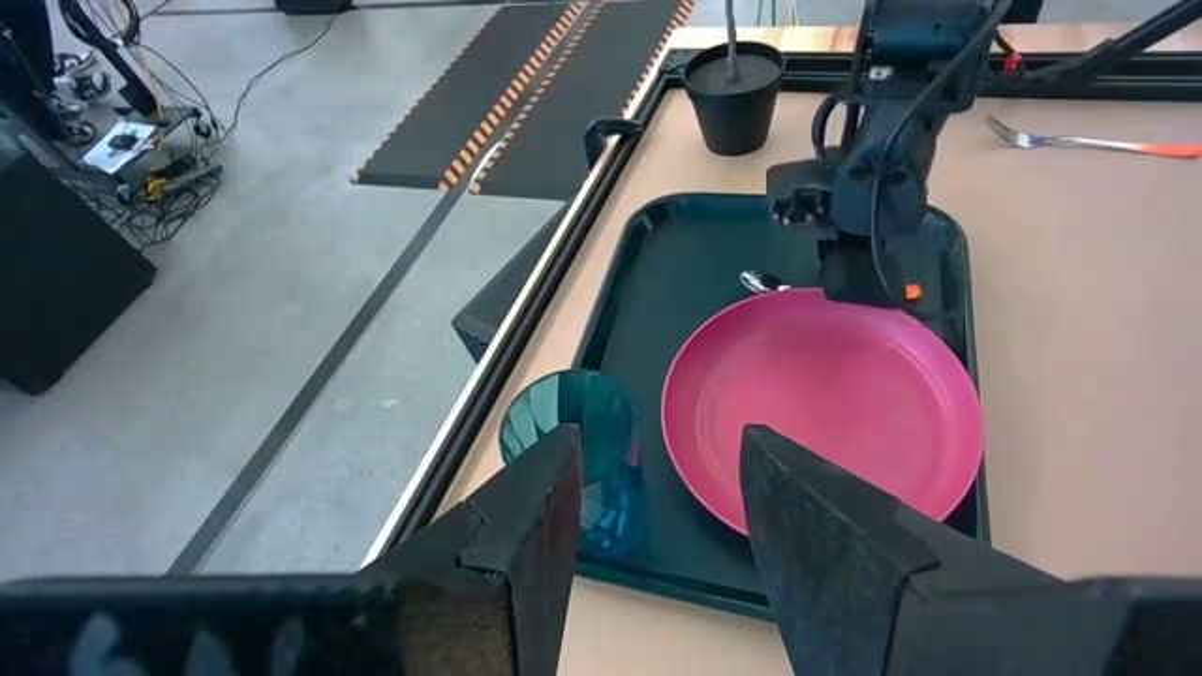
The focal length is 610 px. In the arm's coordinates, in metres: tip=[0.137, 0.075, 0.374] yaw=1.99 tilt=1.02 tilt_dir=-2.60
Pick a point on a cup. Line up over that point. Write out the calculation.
Cup: pixel (573, 397)
Going straight down, the gripper lands: below the image
Error right in the image ≈ -0.088 m
Error up in the image ≈ 0.183 m
Image right, in the arm's axes = (cos(yaw), sin(yaw)) = (cos(1.99), sin(1.99)) = (-0.407, 0.913)
Image up, in the arm's axes = (-sin(yaw), cos(yaw)) = (-0.913, -0.407)
Move = error right * image right + error up * image up = -0.088 * (-0.407, 0.913) + 0.183 * (-0.913, -0.407) = (-0.131, -0.155) m
New position = tip + move = (0.137, 0.075) + (-0.131, -0.155) = (0.006, -0.080) m
Distance to move = sqrt((-0.131)^2 + (-0.155)^2) = 0.203 m
Lined up to begin with (within 0.02 m)? 0.203 >= 0.02, so no
